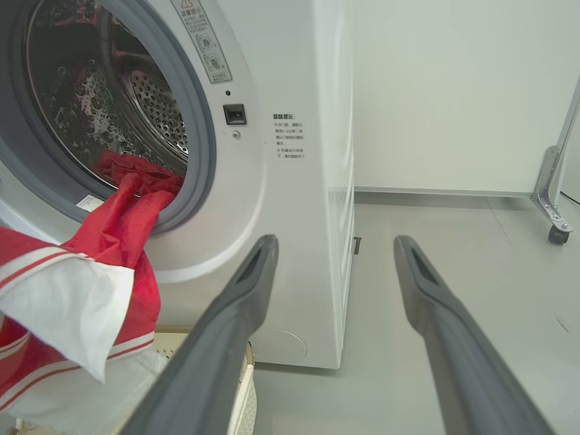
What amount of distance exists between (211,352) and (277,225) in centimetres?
26.3

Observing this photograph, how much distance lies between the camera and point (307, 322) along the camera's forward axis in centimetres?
40.7

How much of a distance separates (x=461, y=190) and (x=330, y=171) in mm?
695

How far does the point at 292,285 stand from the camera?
0.373 metres

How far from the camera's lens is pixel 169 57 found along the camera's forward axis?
27.9 cm

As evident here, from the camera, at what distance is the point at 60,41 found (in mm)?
499

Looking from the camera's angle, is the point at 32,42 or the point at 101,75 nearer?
the point at 32,42

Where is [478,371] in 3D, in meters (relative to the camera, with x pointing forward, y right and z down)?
(0.055, 0.039, 0.032)

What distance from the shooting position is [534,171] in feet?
2.454

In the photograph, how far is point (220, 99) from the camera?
0.949 feet

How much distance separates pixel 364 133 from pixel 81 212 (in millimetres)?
659

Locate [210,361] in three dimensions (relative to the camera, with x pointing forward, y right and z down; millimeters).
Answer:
(64, -17, 31)

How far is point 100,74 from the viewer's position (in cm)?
60.9

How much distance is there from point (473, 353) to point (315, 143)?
0.235m

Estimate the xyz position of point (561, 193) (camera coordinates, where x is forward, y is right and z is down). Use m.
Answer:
(0.885, 0.899, -0.084)

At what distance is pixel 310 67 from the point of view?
9.64 inches

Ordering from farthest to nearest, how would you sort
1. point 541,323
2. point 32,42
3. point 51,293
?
1. point 541,323
2. point 32,42
3. point 51,293

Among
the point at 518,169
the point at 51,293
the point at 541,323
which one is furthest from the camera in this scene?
the point at 518,169

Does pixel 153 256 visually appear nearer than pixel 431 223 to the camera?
Yes

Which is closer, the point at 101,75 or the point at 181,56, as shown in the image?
the point at 181,56

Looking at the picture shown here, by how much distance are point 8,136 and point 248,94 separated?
32.7 cm

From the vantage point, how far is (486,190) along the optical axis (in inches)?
31.68

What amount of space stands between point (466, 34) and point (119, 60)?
0.731m
